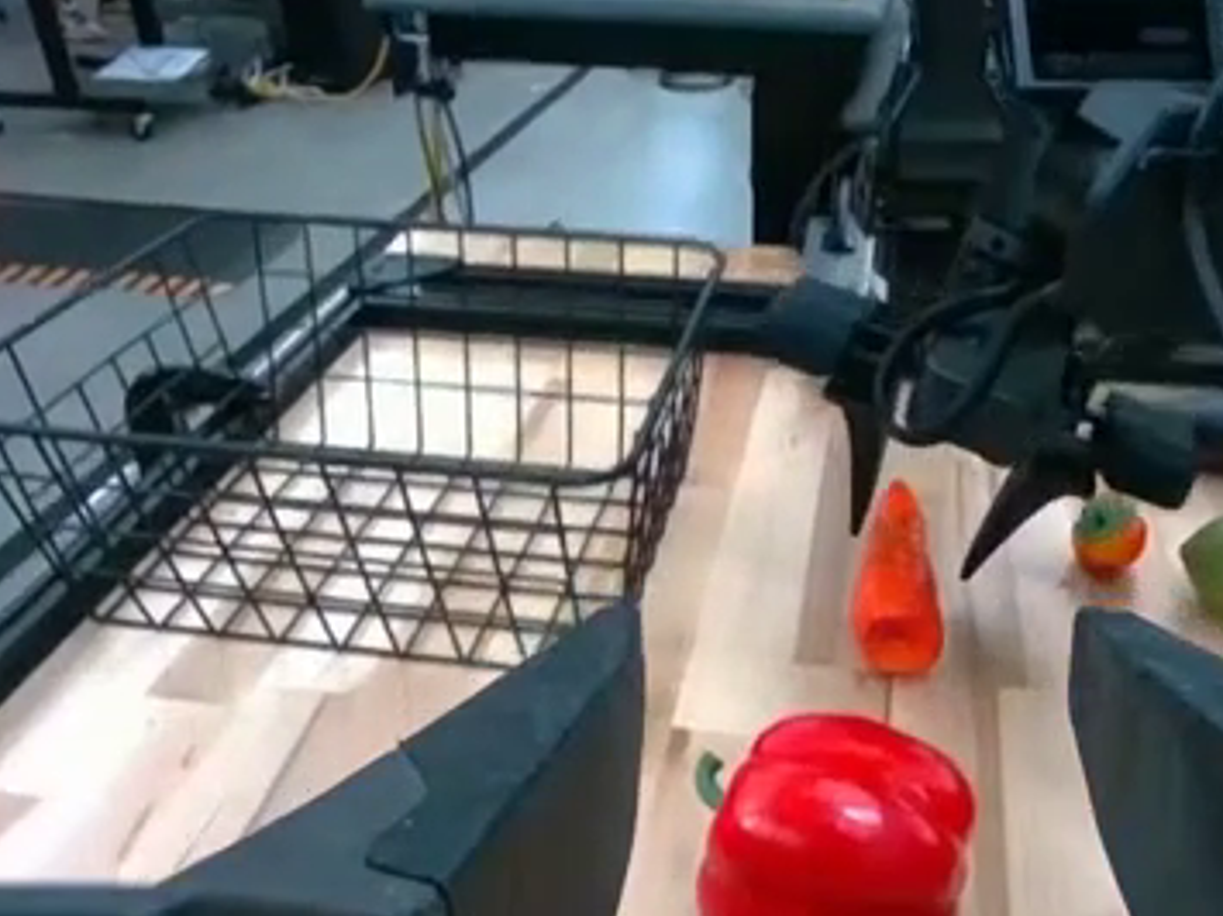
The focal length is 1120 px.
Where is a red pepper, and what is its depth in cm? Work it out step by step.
Location: (831, 876)
Opposite edges: (709, 839), (967, 859)
Span in pixels = sqrt((967 - 709)**2 + (859 - 839)**2) = 259 px
Actual span ~ 7.8 cm
Depth = focal length * actual span / span in pixels = 1120 * 7.8 / 259 = 33.7 cm
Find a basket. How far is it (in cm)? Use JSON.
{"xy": [363, 349], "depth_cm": 71.6}
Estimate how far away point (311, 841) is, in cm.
6.2
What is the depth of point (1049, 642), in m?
0.498
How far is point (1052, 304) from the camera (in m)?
0.420
